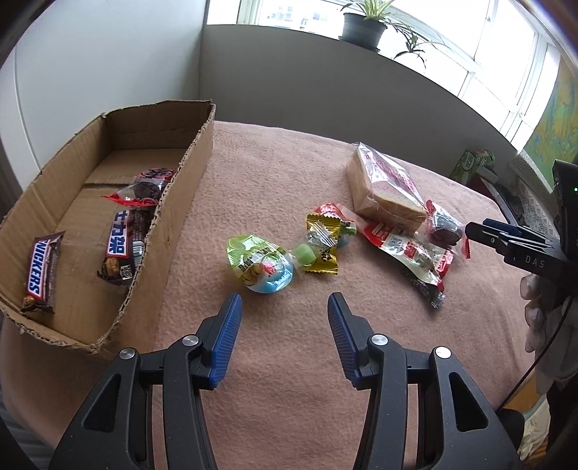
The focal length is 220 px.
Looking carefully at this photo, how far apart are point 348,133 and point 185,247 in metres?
0.744

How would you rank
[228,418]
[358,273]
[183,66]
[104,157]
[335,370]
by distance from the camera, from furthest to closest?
[183,66]
[104,157]
[358,273]
[335,370]
[228,418]

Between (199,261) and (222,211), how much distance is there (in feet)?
0.181

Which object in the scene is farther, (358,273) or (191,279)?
(358,273)

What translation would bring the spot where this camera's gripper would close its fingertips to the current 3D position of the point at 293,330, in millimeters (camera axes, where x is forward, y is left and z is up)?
(7, -6, -24)

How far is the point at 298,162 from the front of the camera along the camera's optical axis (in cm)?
26.1

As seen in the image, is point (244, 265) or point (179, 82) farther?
point (179, 82)

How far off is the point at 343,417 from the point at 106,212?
0.255m

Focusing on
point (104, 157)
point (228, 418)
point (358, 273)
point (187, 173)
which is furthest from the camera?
point (104, 157)

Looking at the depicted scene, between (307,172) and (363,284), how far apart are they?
14.7 cm

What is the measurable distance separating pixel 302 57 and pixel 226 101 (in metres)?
0.292

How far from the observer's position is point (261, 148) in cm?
26.5

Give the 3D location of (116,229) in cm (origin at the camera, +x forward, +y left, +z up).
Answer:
(12.8, 12.2, 0.8)

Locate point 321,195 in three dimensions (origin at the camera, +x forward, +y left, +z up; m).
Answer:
(0.230, -0.038, 0.048)

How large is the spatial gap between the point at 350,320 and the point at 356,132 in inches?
30.83

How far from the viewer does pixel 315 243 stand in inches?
6.44

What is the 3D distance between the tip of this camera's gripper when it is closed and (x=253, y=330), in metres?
0.030

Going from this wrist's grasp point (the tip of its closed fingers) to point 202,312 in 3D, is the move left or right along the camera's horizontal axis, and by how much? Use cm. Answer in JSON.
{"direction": "left", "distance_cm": 5.4}

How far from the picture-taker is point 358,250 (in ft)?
0.630

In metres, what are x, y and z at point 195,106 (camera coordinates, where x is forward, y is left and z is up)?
(0.205, 0.102, 0.152)

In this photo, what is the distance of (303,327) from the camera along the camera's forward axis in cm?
14.0

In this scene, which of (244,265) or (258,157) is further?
(258,157)

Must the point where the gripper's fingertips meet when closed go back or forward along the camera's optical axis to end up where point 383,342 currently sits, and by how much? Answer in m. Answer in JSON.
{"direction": "back", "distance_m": 0.058}

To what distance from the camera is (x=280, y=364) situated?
121 mm

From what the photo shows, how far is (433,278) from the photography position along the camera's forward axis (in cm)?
16.9

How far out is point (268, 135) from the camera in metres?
0.291

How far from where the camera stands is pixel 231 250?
0.146 m
